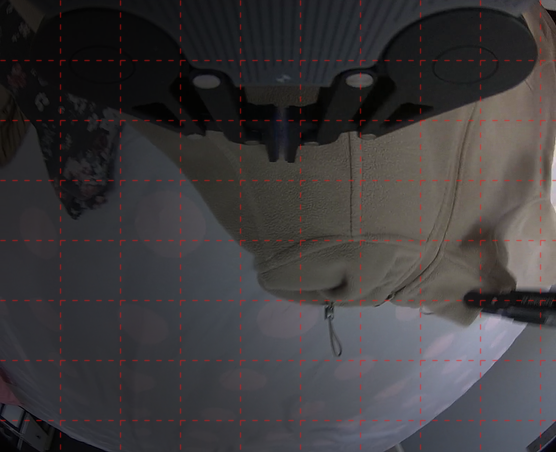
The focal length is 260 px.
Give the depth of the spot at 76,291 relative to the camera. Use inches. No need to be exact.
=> 9 inches
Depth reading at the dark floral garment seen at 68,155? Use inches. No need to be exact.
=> 7 inches
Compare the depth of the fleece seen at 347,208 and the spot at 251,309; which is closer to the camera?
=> The fleece seen at 347,208
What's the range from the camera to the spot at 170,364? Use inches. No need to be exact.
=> 12 inches
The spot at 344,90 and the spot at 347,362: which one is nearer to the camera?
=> The spot at 344,90
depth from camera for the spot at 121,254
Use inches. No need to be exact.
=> 9 inches
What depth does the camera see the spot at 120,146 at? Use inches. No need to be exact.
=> 8 inches
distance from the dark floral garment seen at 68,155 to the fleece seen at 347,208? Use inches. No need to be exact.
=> 9 inches
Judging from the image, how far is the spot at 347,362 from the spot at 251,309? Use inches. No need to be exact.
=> 7 inches
